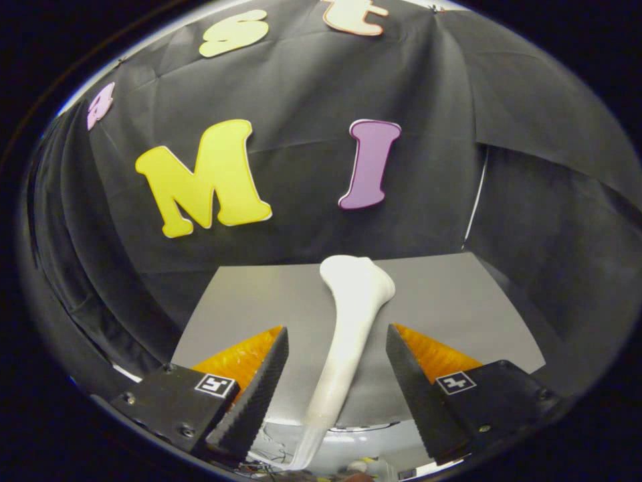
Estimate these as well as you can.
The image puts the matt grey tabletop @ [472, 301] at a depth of 24.7cm.
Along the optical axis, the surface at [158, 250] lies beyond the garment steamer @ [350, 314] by 33.0cm.
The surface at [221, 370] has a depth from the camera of 8.0cm.
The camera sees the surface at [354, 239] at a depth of 62.4cm.
